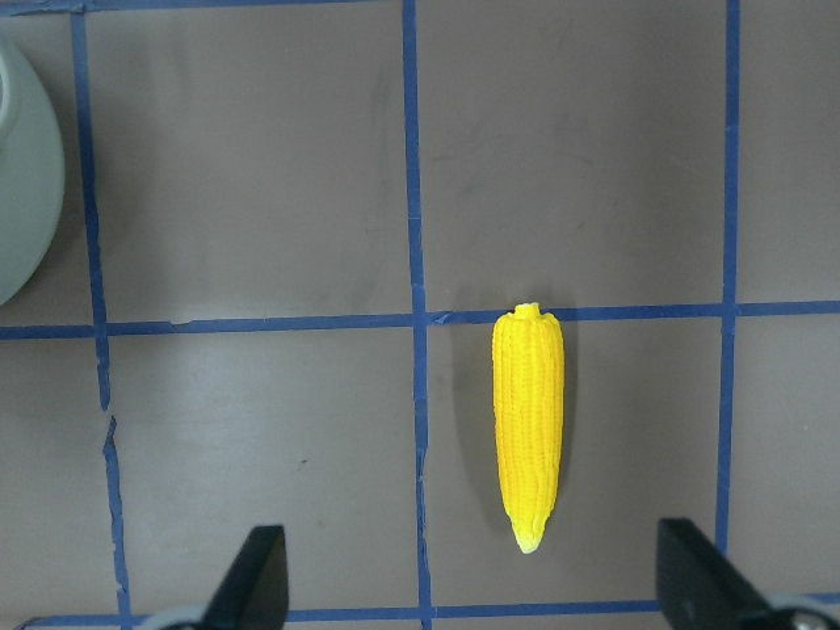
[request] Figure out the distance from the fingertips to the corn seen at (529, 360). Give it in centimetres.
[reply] 27.2
